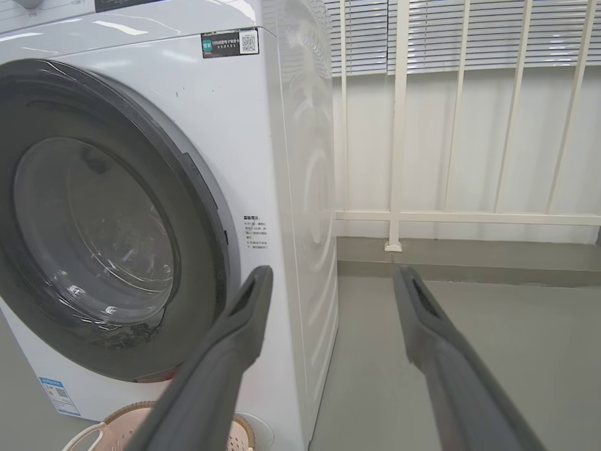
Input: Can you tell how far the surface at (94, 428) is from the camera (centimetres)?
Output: 52.9cm
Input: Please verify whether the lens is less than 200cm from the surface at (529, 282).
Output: Yes
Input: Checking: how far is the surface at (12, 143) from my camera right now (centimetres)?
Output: 45.7cm
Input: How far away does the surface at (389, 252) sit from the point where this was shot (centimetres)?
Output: 133.6cm
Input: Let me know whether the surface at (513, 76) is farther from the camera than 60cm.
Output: Yes
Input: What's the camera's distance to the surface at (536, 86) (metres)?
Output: 1.110m
